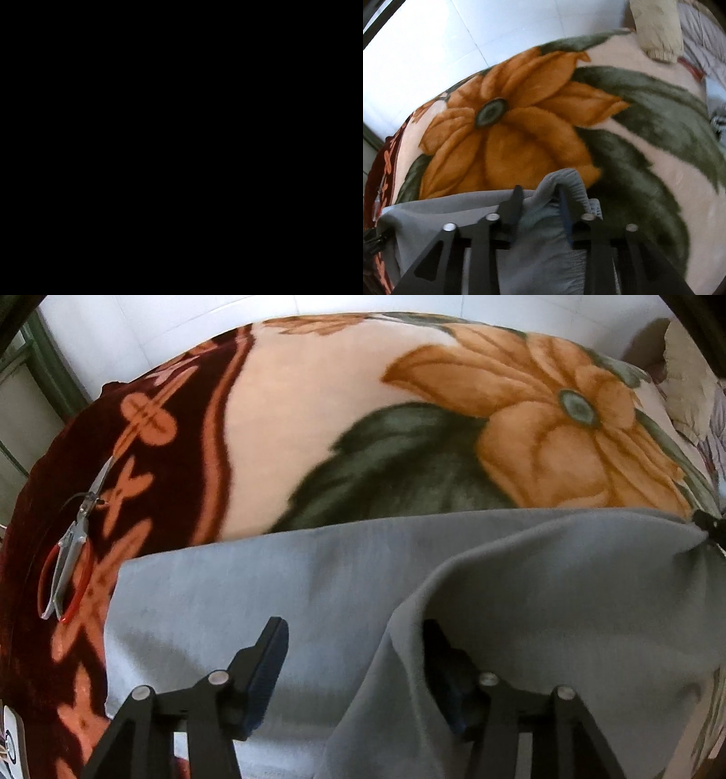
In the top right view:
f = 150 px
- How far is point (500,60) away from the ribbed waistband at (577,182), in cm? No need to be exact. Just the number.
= 55
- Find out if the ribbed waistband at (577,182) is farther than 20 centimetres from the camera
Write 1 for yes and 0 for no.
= 0
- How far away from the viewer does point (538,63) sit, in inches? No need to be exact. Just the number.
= 12
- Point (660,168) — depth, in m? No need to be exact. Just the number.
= 0.12
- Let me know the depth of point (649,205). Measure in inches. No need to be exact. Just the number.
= 4
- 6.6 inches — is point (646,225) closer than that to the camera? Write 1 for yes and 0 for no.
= 1
